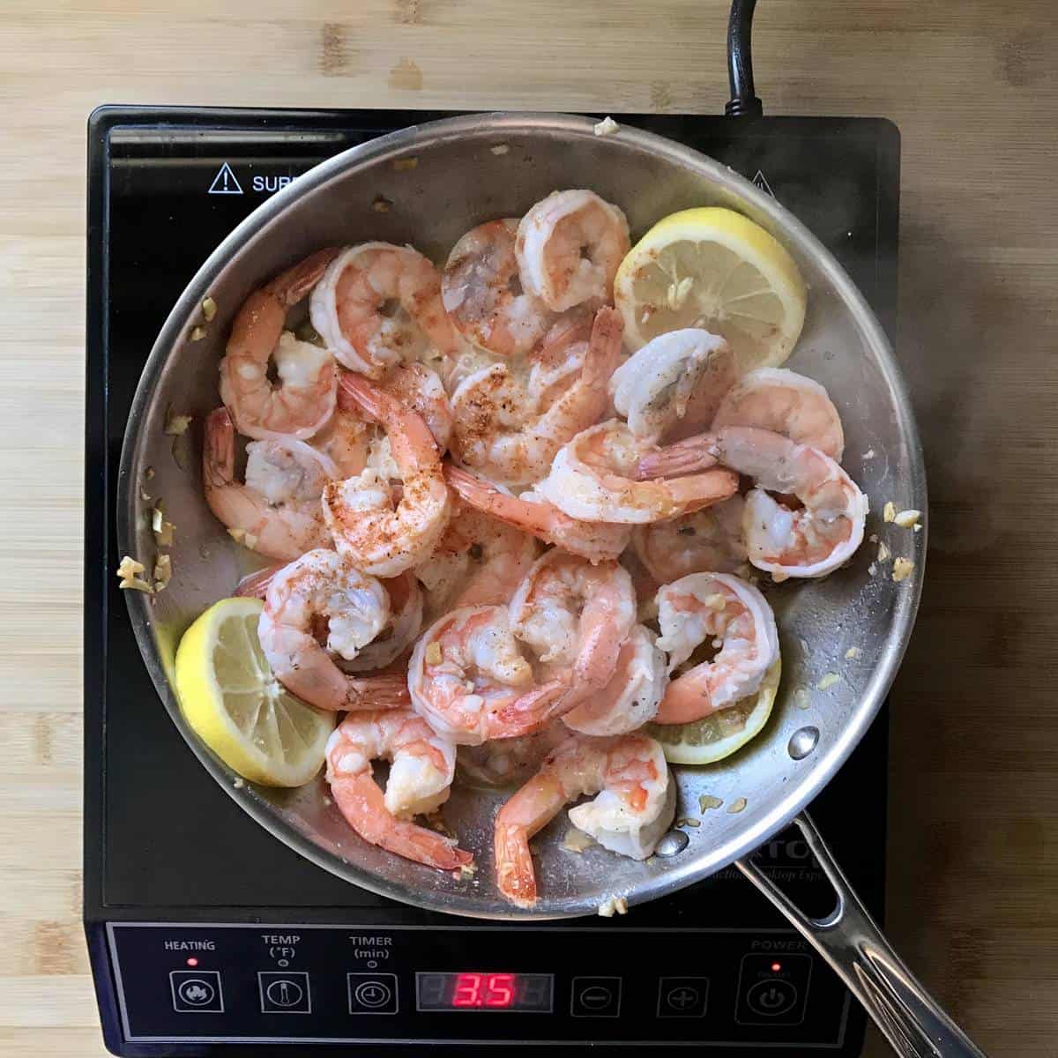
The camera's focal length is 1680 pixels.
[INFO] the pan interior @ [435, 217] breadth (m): 0.272
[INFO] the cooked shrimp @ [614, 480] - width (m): 0.032
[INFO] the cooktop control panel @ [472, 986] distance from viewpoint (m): 0.606
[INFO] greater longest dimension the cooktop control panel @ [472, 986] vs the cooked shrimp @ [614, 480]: cooktop control panel
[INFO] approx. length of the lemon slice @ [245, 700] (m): 0.065
